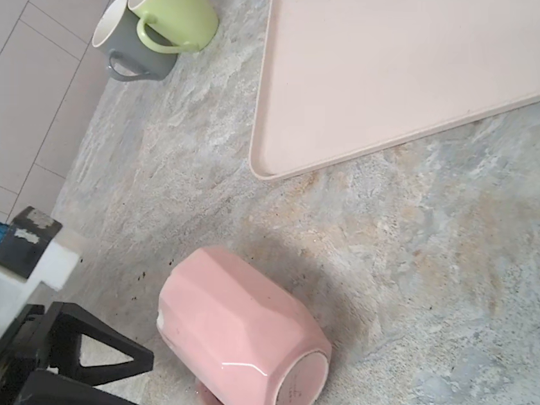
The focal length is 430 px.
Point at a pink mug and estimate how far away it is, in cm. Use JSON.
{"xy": [243, 334], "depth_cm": 27.2}
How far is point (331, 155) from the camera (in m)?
0.371
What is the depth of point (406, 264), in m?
0.290
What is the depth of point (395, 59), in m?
0.364
